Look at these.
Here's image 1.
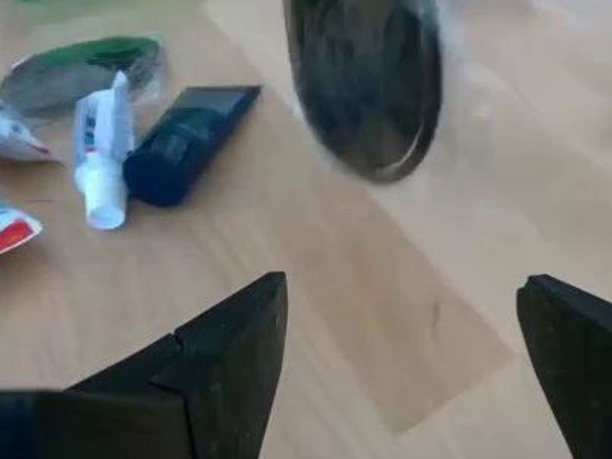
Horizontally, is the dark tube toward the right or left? Left.
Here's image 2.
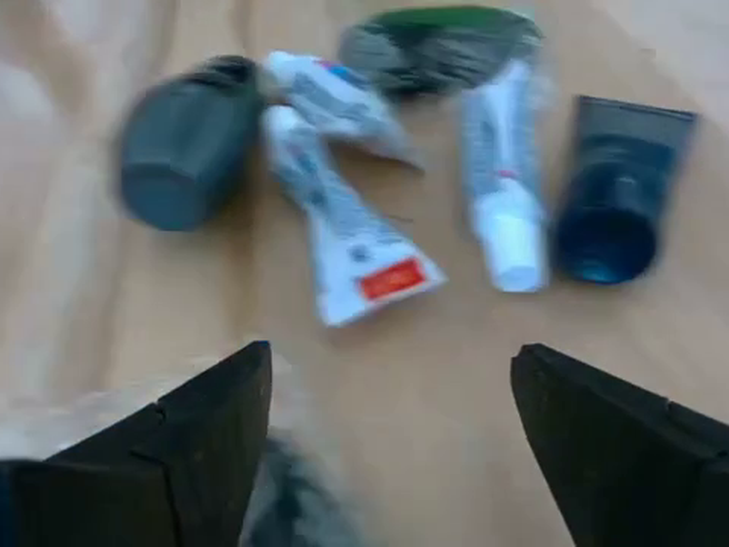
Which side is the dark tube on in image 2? Right.
